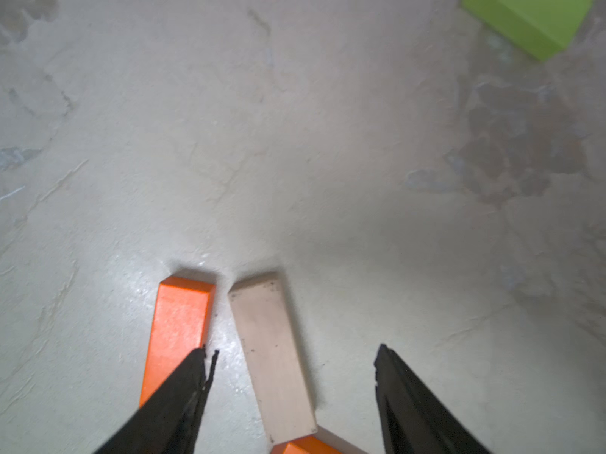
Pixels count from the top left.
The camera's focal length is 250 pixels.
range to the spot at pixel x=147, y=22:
14.0 cm.
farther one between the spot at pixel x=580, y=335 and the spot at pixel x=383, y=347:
The spot at pixel x=580, y=335.
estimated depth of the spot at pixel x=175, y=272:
15.2 cm.
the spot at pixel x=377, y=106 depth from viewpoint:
15.5 cm.
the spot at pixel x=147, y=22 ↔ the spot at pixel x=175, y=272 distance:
13.5 cm.
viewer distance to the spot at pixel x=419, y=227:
16.2 cm.
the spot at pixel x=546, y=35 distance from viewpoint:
14.6 cm.
